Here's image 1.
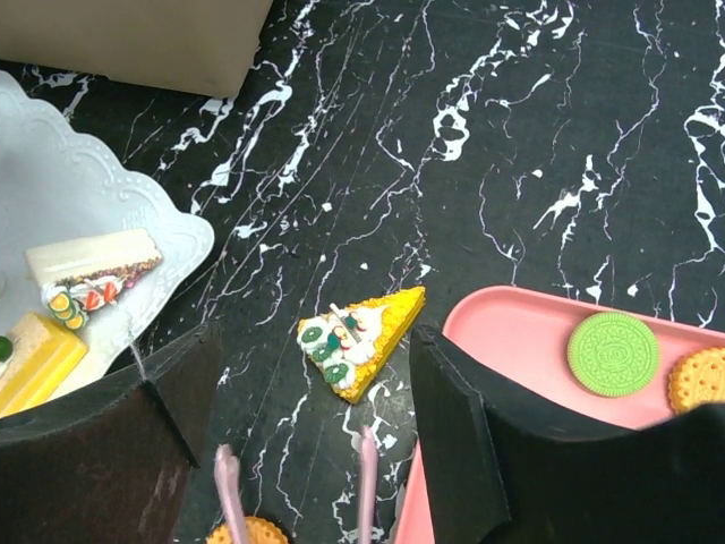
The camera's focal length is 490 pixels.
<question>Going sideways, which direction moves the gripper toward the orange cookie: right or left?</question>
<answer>right</answer>
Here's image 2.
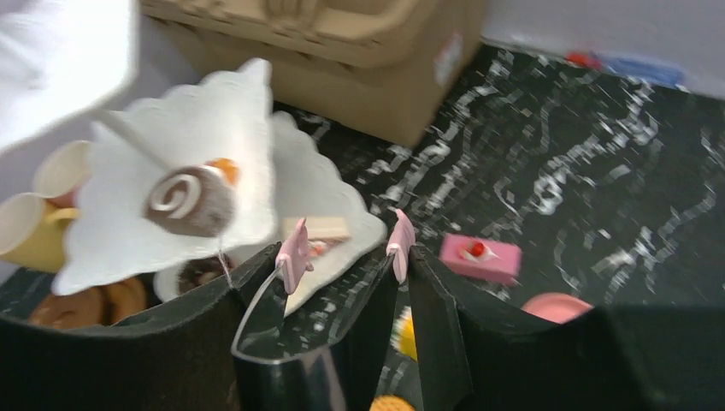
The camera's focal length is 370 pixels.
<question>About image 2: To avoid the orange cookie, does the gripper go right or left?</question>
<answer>right</answer>
